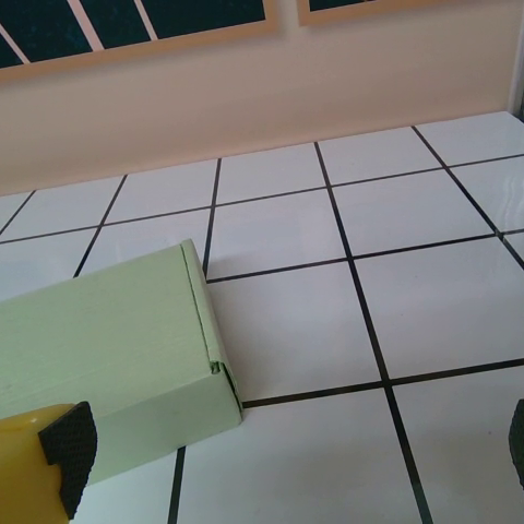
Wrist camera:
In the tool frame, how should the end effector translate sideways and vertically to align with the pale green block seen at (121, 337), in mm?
The gripper should go 82 mm left and 47 mm down.
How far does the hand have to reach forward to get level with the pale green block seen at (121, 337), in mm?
Estimated 97 mm.
